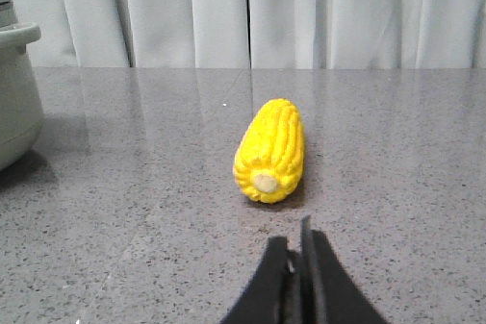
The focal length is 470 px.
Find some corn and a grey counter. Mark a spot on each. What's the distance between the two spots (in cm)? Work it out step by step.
Corn: at (268, 152), depth ≈ 33.6 cm
Grey counter: at (447, 210), depth ≈ 34.4 cm
Offset in the image plane ≈ 13.7 cm
Depth offset = 34.4 − 33.6 = 0.8 cm
Straight-line distance = √(offset in the image plane² + depth offset²) = √(13.7² + 0.8²) = 13.7 cm
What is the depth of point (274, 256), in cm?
9.9
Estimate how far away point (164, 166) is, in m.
0.42
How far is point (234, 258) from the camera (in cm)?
29.2
